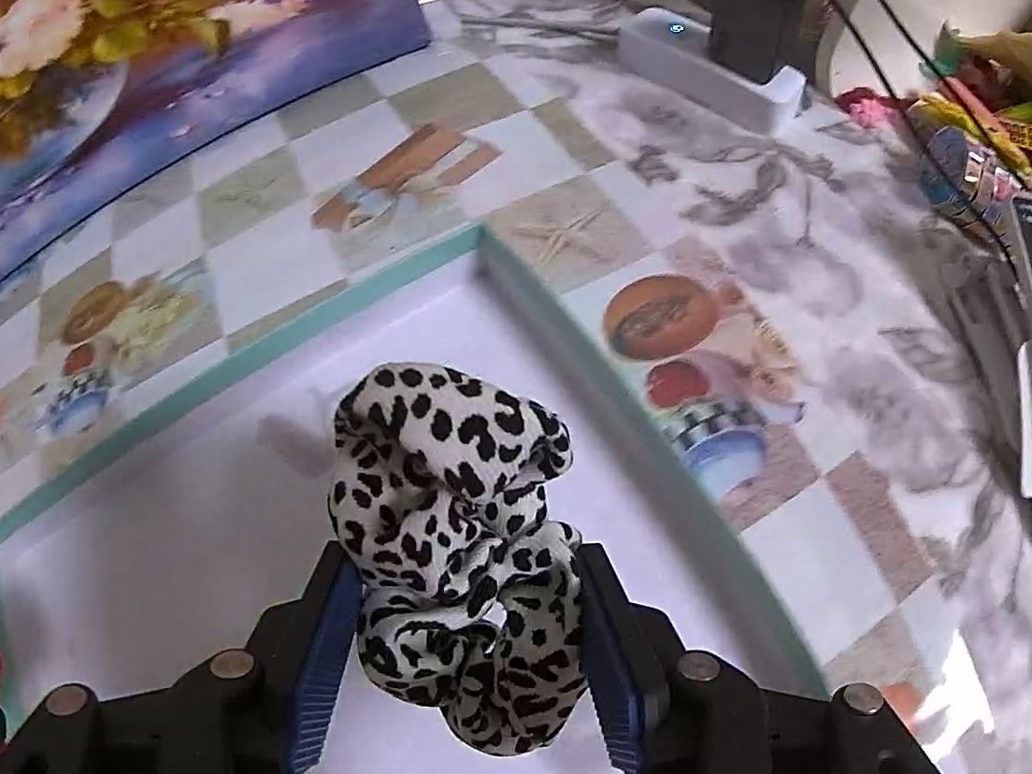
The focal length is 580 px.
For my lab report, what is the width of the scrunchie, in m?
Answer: 0.042 m
